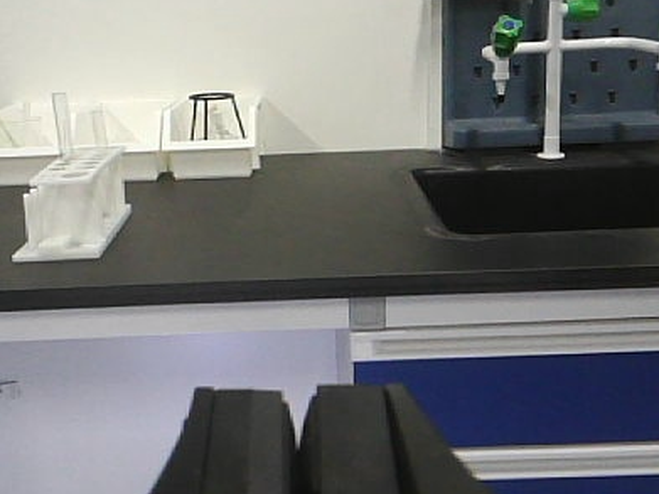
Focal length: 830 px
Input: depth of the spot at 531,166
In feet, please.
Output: ~4.6 feet
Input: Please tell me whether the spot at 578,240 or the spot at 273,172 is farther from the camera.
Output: The spot at 273,172
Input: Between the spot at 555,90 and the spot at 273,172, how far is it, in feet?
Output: ~1.6 feet
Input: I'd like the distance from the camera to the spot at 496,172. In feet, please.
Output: ~4.5 feet
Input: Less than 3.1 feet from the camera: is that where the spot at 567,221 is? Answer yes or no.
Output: No
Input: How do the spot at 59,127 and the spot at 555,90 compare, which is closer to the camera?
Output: The spot at 59,127
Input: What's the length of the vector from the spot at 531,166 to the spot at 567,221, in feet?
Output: ~0.4 feet
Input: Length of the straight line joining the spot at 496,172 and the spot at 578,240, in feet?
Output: ~1.4 feet
